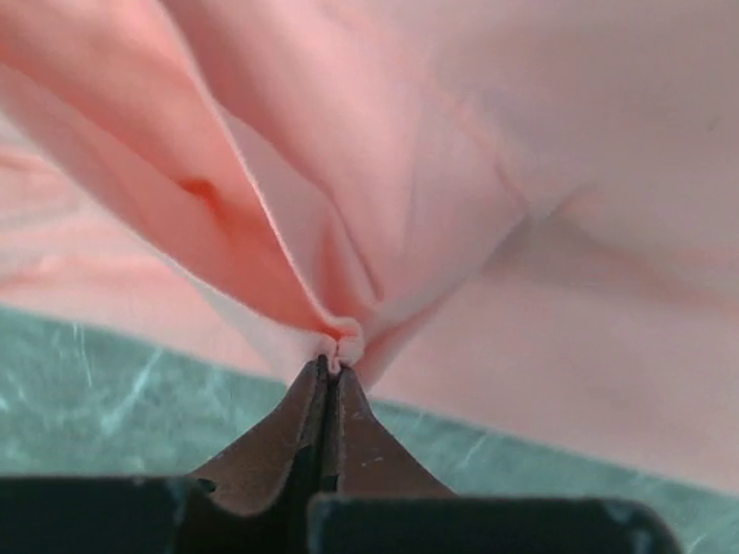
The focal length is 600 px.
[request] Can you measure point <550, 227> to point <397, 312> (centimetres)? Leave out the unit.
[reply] 6.0
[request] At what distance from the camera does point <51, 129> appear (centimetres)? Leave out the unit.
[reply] 18.7
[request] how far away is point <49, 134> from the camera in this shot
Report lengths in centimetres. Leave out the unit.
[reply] 18.7
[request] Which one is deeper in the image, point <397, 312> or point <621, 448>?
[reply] point <621, 448>
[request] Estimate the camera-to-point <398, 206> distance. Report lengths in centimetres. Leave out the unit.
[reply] 20.0
